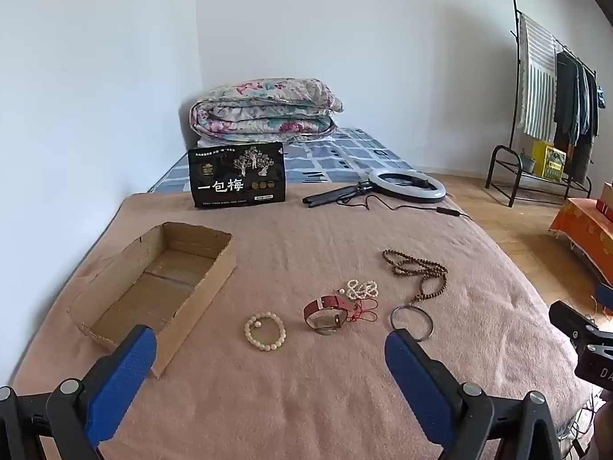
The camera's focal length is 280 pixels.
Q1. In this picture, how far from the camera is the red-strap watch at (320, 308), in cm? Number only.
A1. 33.4

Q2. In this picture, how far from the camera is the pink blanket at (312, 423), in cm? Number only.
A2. 25.6

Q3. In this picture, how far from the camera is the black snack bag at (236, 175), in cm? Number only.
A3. 64.9

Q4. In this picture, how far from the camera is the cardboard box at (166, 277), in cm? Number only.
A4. 45.5

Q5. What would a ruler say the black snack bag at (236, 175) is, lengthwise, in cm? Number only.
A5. 23.4

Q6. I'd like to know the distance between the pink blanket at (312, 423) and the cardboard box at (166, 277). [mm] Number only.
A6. 332

